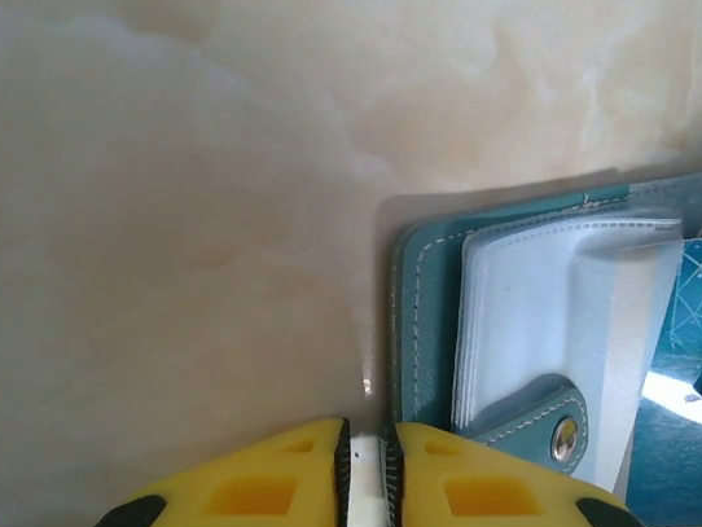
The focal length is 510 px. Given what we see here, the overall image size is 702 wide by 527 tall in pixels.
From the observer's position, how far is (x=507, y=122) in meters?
0.089

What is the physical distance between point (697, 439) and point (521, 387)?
61 mm

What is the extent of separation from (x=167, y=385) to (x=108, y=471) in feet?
0.051

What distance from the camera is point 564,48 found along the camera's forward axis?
3.52 inches

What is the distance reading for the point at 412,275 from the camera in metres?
0.086

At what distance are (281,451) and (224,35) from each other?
5.9 cm

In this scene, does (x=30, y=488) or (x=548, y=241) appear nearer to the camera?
(x=30, y=488)

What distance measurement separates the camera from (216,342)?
7.7 centimetres

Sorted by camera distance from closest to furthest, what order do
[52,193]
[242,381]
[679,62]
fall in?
[52,193], [242,381], [679,62]

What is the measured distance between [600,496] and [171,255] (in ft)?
0.210

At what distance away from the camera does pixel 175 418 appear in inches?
3.08

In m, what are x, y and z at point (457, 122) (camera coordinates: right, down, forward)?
(0.018, -0.024, 0.084)

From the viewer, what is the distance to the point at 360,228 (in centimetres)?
8.2

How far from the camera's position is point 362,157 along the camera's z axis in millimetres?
78

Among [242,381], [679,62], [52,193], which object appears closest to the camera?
[52,193]

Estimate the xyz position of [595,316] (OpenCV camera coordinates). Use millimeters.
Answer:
(51, 11, 104)

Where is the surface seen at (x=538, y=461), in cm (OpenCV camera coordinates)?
(3.9, 4.1, 10.3)

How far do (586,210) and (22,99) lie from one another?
0.305 feet

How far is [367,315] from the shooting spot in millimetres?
89

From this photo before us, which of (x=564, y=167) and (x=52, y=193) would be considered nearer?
(x=52, y=193)

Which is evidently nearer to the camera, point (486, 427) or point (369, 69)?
point (369, 69)

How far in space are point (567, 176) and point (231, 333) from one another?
72 millimetres

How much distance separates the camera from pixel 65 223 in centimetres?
6.3
